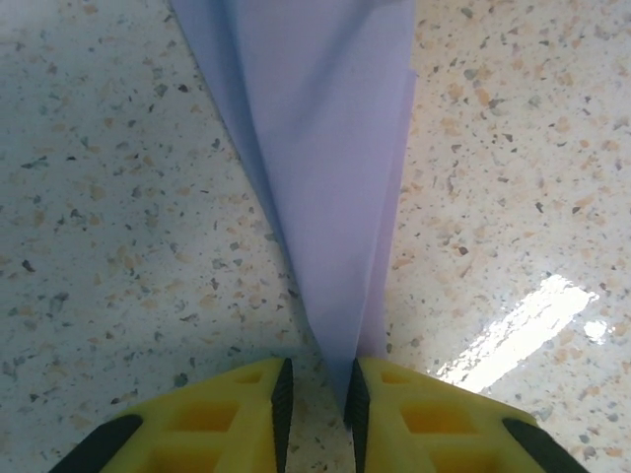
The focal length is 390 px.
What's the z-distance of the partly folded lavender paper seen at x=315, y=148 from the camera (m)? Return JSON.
{"value_m": 0.095}
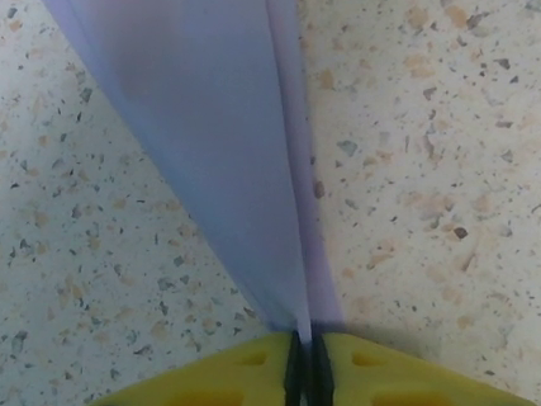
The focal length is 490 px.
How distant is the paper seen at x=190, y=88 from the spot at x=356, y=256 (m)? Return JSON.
{"value_m": 0.049}
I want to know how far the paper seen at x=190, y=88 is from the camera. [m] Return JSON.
{"value_m": 0.103}
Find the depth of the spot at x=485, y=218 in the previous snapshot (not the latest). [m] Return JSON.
{"value_m": 0.095}
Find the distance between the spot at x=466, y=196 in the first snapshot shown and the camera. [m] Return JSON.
{"value_m": 0.095}
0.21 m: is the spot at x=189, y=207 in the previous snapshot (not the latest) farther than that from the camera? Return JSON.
{"value": false}
